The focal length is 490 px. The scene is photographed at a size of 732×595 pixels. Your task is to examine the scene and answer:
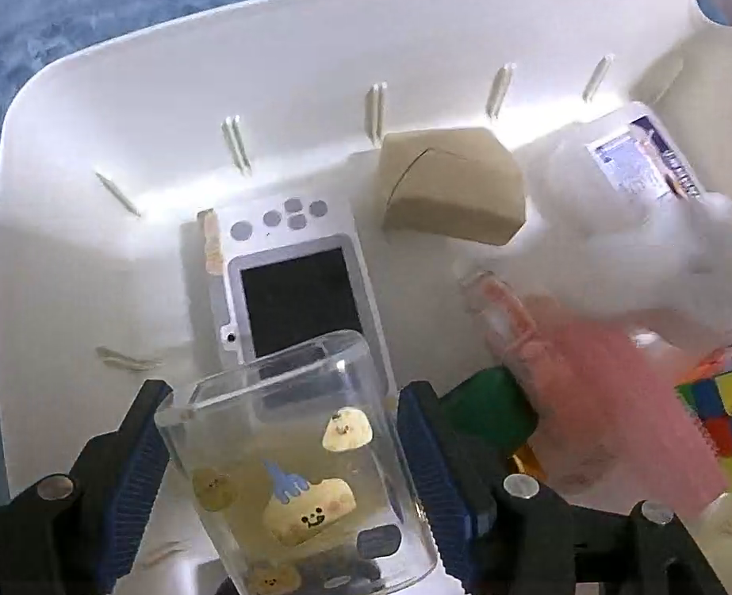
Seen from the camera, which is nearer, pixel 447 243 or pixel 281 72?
pixel 281 72

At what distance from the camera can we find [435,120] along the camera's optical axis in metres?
0.211

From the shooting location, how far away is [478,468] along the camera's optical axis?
86 mm

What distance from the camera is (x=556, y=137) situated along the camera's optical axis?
0.218m

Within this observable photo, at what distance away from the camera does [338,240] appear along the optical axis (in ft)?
0.561

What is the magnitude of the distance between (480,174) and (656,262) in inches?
3.15

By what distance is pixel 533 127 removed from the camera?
0.719 ft

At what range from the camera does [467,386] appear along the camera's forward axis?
151mm

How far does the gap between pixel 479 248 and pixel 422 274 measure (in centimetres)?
2.8

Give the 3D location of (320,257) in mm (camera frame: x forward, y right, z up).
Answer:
(169, -16, 14)

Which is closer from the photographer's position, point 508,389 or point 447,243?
point 508,389

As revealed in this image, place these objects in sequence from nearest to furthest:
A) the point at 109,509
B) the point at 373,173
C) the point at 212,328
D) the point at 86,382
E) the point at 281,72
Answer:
the point at 109,509, the point at 86,382, the point at 281,72, the point at 212,328, the point at 373,173

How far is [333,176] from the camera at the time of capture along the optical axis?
0.205m

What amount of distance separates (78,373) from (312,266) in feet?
0.282

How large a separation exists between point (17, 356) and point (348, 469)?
87 mm

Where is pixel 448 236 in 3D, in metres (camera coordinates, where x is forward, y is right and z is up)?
(0.201, 0.035, 0.025)

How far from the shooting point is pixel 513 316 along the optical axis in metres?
0.160

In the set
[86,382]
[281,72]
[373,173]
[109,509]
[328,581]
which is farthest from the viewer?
[373,173]

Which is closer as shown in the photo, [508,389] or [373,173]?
[508,389]

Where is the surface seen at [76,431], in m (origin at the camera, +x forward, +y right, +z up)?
(0.121, -0.083, -0.041)

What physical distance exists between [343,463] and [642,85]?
0.819 ft

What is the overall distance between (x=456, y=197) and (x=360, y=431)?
107 mm

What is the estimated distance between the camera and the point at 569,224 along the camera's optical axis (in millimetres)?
206
